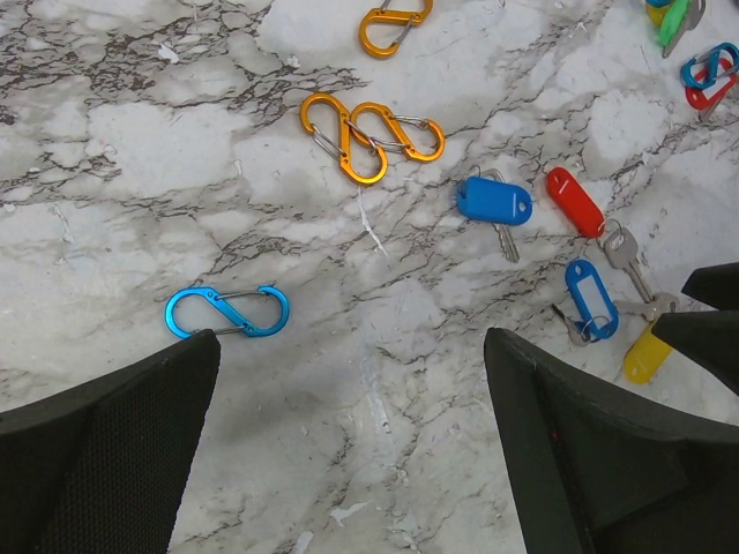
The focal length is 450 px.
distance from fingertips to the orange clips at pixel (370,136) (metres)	0.11
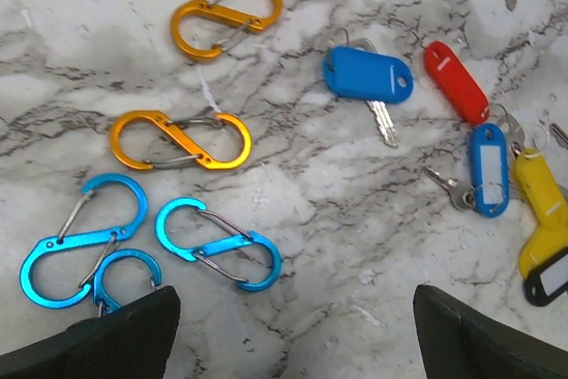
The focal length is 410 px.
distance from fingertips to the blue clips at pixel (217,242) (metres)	0.04
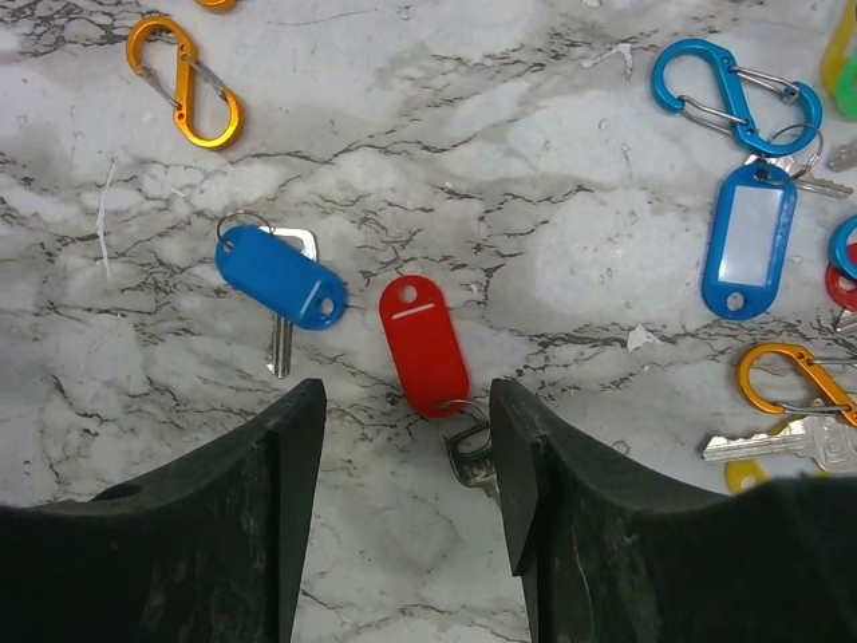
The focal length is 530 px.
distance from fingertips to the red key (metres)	0.03
